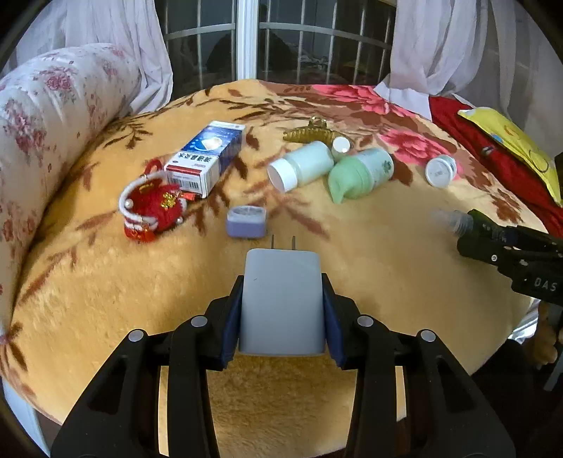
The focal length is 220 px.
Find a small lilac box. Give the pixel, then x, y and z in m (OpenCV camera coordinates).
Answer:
[246, 222], at (-0.027, -0.005, 0.160)

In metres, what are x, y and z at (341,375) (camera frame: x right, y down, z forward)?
(0.031, 0.078, 0.094)

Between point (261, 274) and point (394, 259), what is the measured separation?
10.3cm

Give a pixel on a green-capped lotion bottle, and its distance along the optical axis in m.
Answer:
(362, 172), 0.210 m

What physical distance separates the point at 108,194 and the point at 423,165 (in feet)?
1.575

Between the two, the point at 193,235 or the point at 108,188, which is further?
the point at 108,188

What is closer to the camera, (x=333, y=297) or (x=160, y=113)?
(x=333, y=297)

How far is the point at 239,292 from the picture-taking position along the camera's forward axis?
101mm

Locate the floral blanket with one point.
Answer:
[369,260]

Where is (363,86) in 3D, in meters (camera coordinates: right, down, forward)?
(0.255, -0.453, 0.543)

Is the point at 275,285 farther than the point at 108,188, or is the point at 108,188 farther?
the point at 108,188

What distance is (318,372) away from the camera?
0.311ft

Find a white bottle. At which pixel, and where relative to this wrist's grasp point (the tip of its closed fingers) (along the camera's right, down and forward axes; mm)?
[302,168], offset (21, -97, 88)

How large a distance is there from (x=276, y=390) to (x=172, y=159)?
21.8 centimetres

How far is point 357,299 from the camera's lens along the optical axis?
12.2 cm

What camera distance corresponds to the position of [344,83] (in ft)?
2.116

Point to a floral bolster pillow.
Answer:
[42, 116]

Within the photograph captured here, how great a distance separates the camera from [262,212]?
174 millimetres

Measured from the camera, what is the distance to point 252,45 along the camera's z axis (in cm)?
41.6

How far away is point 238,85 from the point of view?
0.458 metres

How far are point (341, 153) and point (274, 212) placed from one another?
0.100 metres

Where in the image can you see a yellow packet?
(510, 141)

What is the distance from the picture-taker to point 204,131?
0.239m
